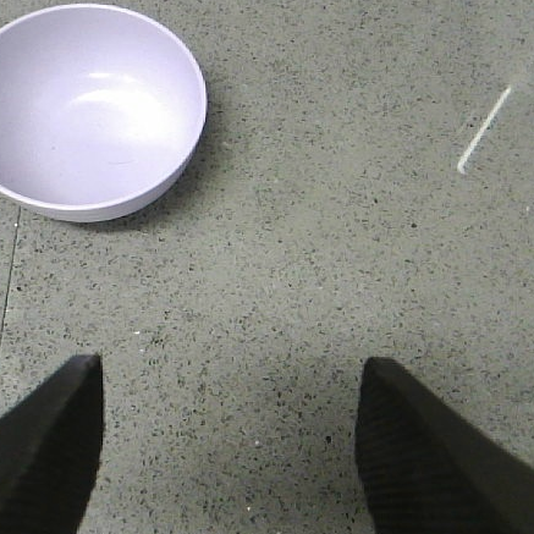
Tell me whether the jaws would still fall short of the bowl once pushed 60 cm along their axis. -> no
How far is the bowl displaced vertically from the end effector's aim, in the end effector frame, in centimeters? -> up: 2.1 cm
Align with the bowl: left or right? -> left
